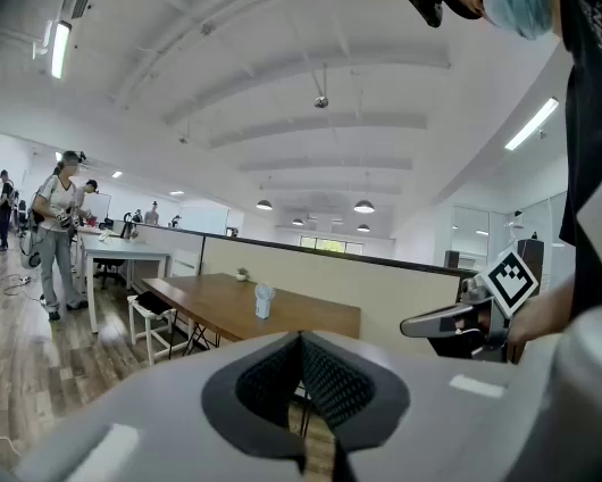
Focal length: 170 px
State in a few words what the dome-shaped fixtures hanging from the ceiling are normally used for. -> Lighting the room
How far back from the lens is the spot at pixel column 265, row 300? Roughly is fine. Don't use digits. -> fifty-nine centimetres
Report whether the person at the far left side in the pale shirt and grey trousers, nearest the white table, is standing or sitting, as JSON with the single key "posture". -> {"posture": "standing"}
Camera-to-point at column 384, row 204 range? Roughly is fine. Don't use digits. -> five hundred thirty-three centimetres
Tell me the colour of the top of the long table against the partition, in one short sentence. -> The table top is brown.
